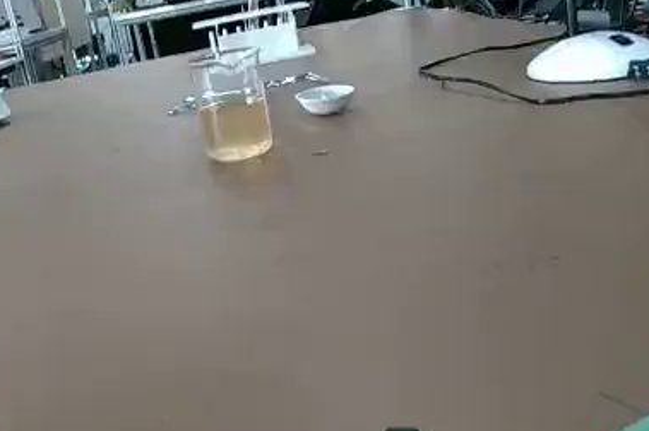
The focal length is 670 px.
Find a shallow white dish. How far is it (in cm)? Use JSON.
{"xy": [322, 101], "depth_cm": 74.8}
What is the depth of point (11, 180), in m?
0.758
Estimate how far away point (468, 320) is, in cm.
31.3
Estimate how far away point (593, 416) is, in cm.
23.8
